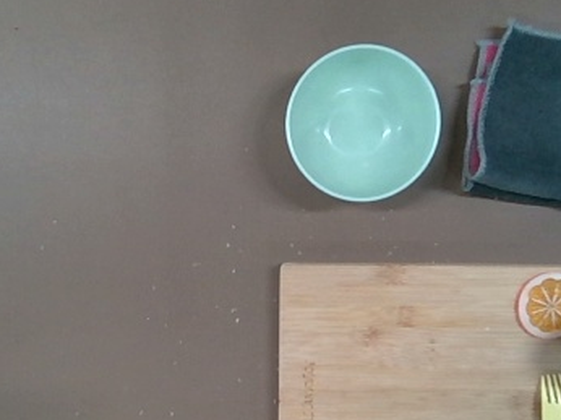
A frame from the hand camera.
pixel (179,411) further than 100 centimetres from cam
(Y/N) N
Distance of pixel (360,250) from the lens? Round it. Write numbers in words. fifty-six centimetres
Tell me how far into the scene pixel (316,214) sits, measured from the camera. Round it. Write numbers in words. fifty-six centimetres
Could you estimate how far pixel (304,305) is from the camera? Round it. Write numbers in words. fifty-five centimetres
